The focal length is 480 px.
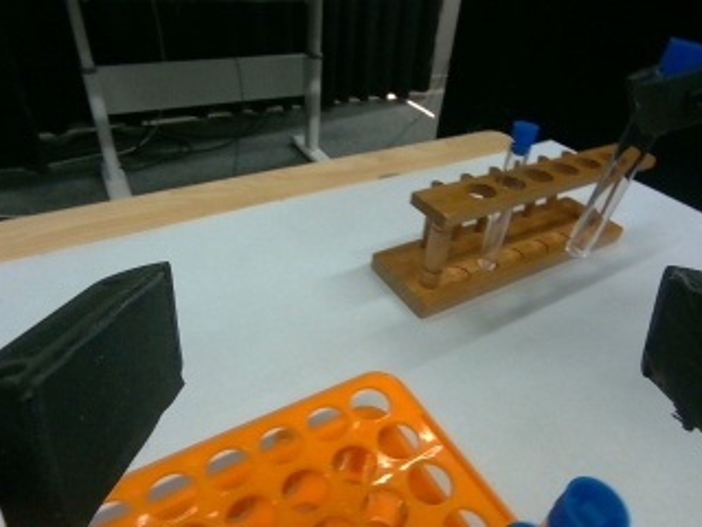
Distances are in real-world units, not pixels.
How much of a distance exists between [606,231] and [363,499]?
0.358 m

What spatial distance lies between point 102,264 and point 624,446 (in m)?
0.372

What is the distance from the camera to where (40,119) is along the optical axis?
189.5cm

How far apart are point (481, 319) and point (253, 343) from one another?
0.162 meters

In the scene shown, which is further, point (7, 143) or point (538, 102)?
point (7, 143)

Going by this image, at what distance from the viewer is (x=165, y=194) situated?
1.609 feet

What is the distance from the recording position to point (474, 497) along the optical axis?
0.187 meters

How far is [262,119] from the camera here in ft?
7.355

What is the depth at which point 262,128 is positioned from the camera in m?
2.167

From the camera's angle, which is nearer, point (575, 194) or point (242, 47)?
point (575, 194)

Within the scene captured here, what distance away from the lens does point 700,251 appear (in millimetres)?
444

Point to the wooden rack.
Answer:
(514, 220)

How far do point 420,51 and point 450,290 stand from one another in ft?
8.451

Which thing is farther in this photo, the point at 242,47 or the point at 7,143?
the point at 242,47

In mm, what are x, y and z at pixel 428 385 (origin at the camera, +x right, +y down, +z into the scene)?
(48, 75, 292)

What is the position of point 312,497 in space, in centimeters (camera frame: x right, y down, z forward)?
(-1.5, 9.1, 18.5)

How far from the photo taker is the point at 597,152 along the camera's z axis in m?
0.394

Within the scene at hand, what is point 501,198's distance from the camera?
31.4 centimetres
